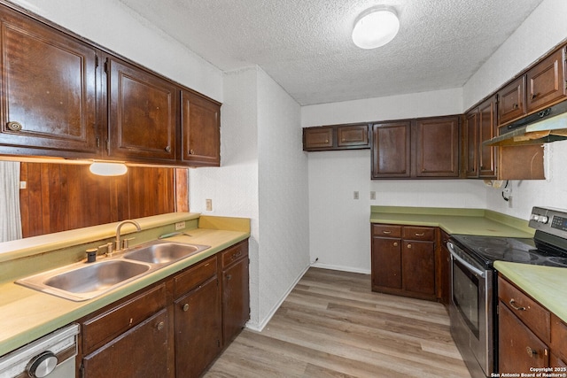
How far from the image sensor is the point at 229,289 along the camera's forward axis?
2.02 m

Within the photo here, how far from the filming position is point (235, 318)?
2.09m

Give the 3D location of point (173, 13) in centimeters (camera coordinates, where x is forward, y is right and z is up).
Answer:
(161, -74, 118)

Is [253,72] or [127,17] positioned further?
[253,72]

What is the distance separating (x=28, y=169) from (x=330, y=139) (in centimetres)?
373

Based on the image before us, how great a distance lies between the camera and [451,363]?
183cm

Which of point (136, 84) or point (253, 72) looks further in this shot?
point (253, 72)

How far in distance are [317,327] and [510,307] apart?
1.50m

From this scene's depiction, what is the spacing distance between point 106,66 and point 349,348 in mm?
2682

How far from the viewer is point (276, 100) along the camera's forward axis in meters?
2.71

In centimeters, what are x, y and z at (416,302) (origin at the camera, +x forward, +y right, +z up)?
(271, 151, -129)

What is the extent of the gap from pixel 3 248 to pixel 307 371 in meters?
2.03

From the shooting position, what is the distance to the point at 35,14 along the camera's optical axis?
1113 mm

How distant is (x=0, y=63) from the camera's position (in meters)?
1.00

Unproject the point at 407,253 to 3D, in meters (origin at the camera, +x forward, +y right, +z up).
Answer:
(2.77, 1.44, -0.75)

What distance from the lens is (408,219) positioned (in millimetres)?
2900

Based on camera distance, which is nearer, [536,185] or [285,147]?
[536,185]

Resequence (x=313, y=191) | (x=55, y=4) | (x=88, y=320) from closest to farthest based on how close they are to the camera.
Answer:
1. (x=88, y=320)
2. (x=55, y=4)
3. (x=313, y=191)

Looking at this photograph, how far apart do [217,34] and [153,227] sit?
161 centimetres

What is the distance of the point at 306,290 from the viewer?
3037 millimetres

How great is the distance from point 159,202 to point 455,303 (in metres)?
4.28

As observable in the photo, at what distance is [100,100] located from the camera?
4.51 feet

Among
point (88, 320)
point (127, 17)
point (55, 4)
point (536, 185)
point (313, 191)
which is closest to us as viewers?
point (88, 320)
